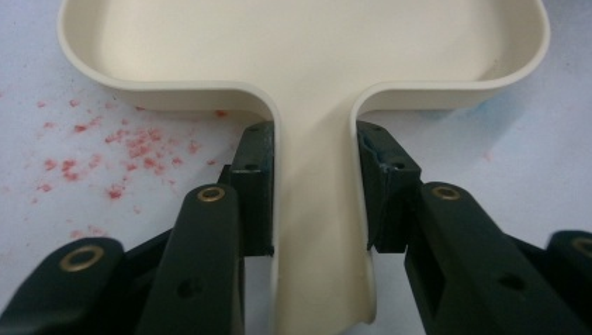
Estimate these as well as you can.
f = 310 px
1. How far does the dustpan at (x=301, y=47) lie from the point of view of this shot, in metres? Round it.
0.12m
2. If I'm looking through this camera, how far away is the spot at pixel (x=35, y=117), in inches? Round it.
5in
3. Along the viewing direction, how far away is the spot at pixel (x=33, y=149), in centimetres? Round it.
12cm
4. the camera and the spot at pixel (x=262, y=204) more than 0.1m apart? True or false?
False
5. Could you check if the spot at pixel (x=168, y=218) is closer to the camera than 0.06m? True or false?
False
